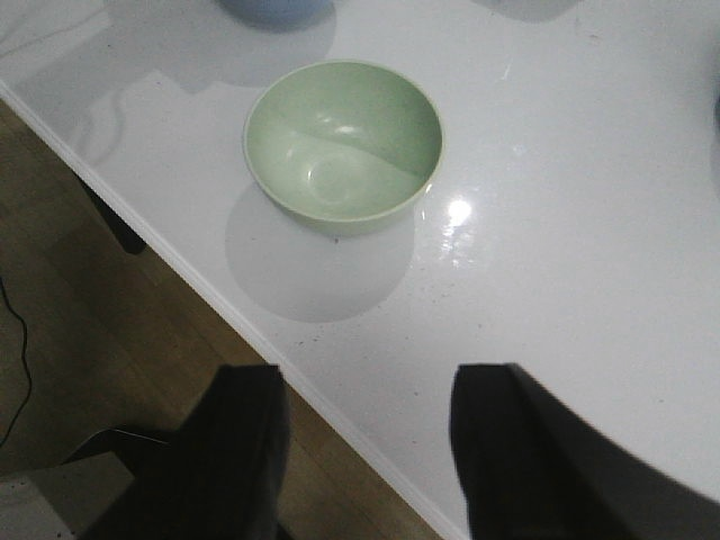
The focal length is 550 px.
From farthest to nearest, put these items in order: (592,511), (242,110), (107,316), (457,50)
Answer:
(107,316), (457,50), (242,110), (592,511)

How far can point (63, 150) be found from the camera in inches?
16.99

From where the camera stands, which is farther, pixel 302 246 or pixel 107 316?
pixel 107 316

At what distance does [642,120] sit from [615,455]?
448mm

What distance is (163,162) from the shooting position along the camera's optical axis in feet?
1.400

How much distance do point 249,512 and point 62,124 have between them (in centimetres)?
44.8

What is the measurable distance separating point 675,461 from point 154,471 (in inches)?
13.92

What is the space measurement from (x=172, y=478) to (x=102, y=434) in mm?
1025

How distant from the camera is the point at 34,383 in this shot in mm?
1109

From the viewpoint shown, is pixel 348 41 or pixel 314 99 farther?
pixel 348 41

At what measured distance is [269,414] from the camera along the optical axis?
93 millimetres

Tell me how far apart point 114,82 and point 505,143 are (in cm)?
32.3

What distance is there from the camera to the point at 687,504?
6.9cm

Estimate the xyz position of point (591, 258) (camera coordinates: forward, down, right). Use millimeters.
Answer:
(399, 1, 168)

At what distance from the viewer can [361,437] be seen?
13.45 inches

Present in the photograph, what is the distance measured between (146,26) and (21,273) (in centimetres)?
93.4

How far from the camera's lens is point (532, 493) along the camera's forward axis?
0.077 metres

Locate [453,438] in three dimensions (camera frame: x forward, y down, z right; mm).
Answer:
(109, 36, 19)

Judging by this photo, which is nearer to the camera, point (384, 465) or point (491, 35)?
point (384, 465)

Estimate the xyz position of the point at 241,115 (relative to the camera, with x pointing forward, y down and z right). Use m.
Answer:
(0.449, -0.114, -0.093)

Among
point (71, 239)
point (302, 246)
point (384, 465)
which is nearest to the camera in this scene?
point (384, 465)

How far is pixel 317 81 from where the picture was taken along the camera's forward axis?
40.1 centimetres

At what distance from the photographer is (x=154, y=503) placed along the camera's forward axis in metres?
0.074
